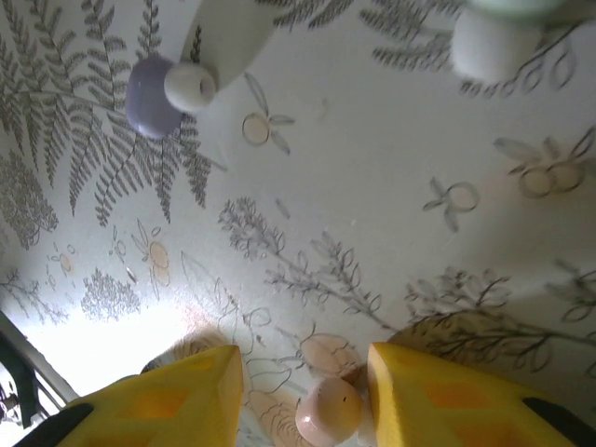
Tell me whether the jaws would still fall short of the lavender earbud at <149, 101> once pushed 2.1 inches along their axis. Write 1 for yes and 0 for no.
0
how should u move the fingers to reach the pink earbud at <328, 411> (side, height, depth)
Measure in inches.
right 0.2, down 0.3, back 0.4
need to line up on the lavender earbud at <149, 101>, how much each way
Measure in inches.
left 1.6, up 2.4
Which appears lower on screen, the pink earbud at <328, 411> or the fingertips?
the pink earbud at <328, 411>
